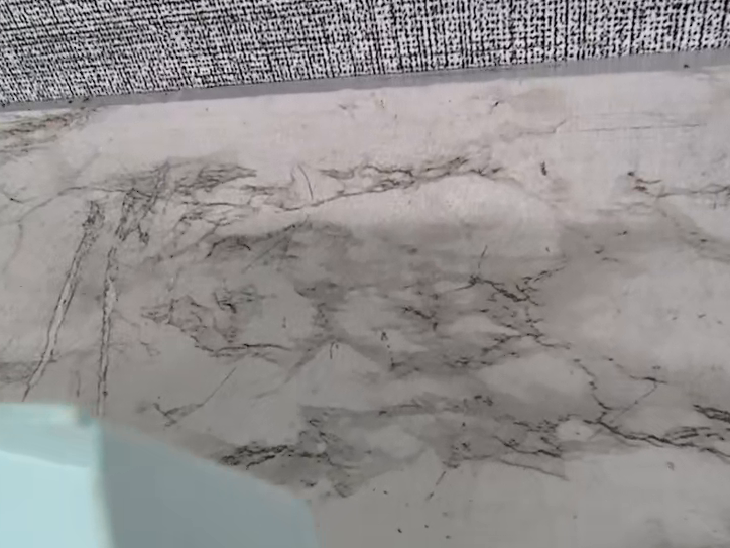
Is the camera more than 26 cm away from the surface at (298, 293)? Yes.
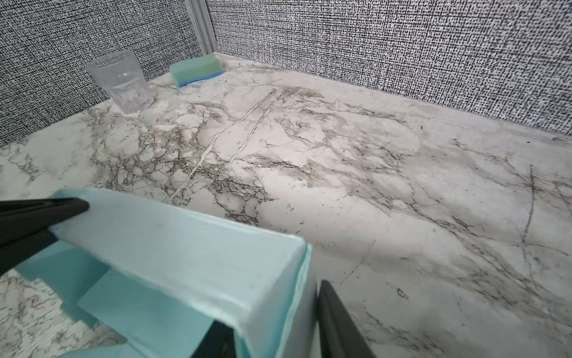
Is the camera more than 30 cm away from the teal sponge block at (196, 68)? Yes.
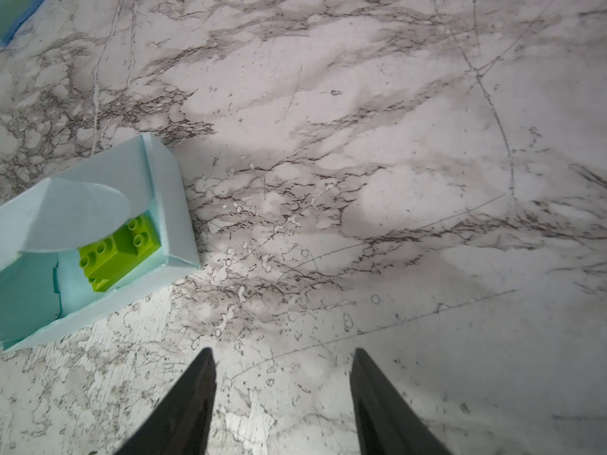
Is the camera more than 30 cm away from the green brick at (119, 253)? No.
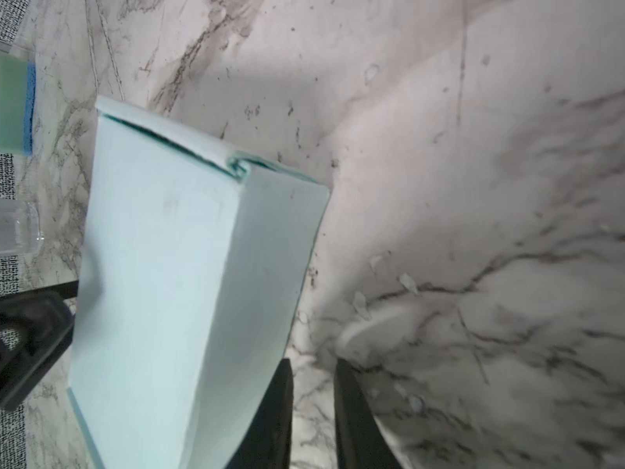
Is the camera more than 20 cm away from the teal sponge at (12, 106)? Yes.
